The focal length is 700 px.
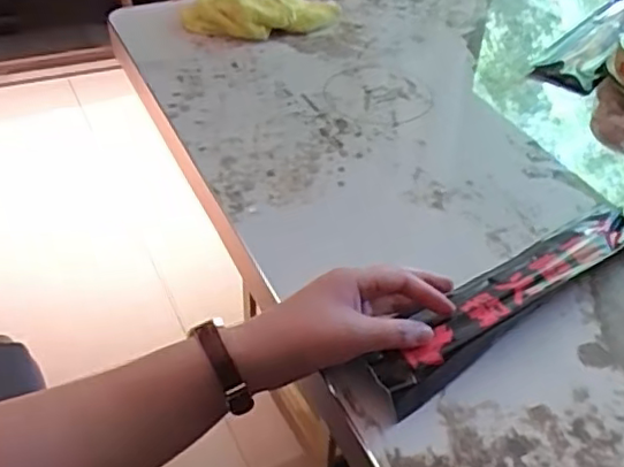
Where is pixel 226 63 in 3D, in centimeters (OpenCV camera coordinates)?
(-9.8, -19.5, 79.8)

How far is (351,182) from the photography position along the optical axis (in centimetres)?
64.8

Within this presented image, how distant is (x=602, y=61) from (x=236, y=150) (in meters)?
0.47

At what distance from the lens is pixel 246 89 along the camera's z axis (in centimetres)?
75.9

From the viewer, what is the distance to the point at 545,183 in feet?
2.13

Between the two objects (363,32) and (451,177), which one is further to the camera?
(363,32)

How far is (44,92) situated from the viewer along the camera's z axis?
2270 millimetres

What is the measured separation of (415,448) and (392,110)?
0.40 metres

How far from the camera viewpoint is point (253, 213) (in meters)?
0.61

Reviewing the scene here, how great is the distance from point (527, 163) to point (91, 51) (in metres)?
1.83

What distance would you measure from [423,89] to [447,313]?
359 mm

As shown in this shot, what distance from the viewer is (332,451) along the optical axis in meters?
1.24

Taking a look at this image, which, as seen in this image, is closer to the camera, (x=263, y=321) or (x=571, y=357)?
(x=263, y=321)

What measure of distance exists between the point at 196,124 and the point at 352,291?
1.054 feet

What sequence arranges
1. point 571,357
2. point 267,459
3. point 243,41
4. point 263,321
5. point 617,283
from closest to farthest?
1. point 263,321
2. point 571,357
3. point 617,283
4. point 243,41
5. point 267,459

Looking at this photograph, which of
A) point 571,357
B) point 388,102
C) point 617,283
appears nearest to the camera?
point 571,357

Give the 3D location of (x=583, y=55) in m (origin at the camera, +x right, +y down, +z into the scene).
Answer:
(0.327, -0.215, 0.822)

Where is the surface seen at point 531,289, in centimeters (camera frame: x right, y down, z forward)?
(16.4, 4.2, 51.5)

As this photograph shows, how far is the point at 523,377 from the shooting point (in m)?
0.48

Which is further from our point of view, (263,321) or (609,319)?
(609,319)

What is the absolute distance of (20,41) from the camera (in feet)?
6.96

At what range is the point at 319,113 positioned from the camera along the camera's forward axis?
0.73 meters

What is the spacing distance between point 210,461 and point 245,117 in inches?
29.55
